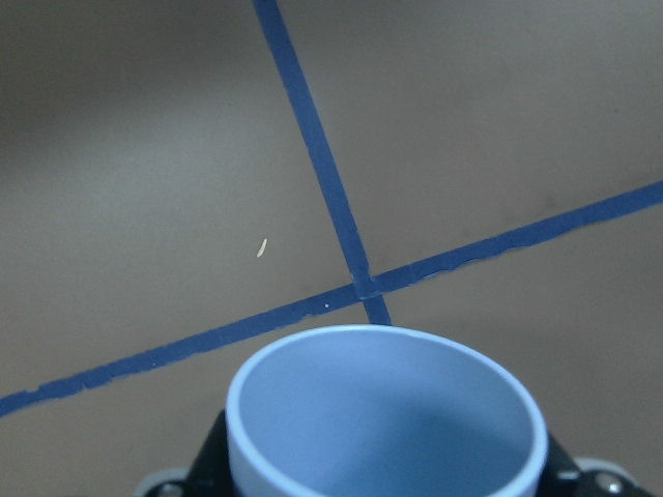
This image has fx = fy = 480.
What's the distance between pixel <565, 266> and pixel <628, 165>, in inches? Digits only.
2.1
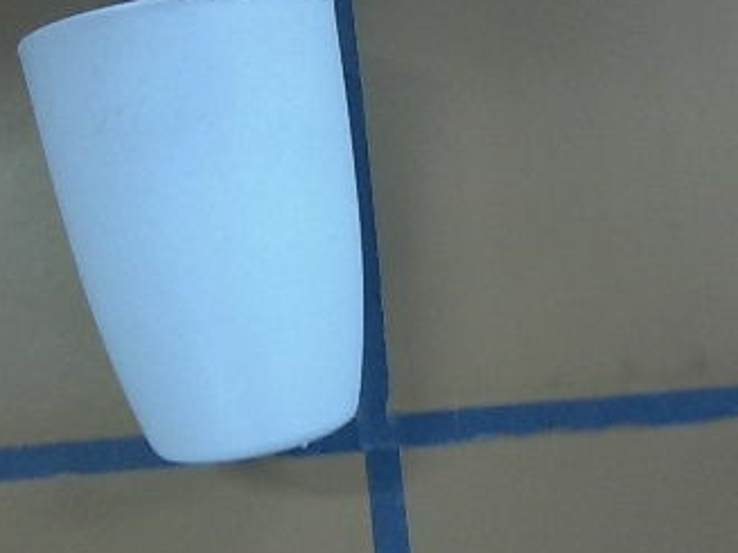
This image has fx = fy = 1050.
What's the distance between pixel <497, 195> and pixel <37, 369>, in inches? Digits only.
5.5
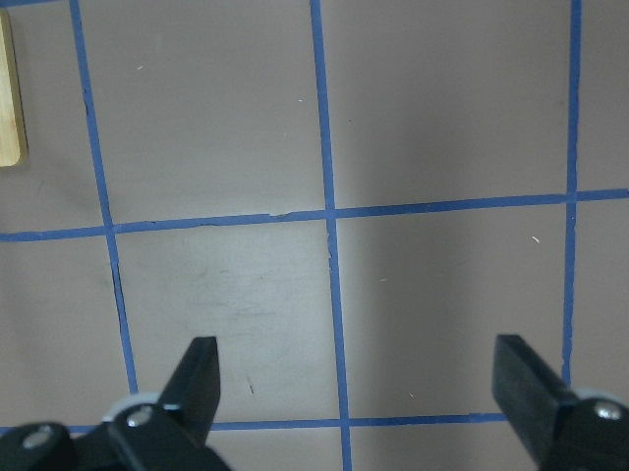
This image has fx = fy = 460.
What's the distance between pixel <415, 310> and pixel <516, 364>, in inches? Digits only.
14.4
